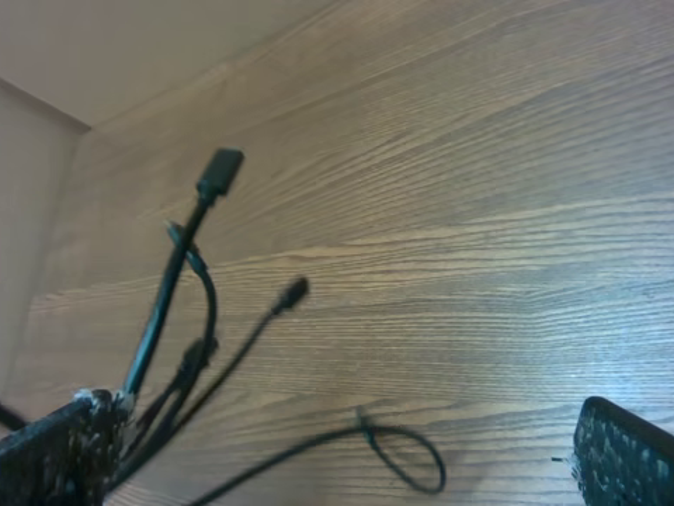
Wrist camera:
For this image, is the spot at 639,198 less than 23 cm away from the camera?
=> No.
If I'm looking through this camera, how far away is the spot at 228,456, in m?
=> 0.52 m.
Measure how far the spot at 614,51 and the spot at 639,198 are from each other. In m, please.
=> 0.15 m.
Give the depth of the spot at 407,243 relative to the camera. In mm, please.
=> 461 mm.
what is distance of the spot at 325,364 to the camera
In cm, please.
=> 48 cm.
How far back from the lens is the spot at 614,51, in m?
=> 0.39 m.
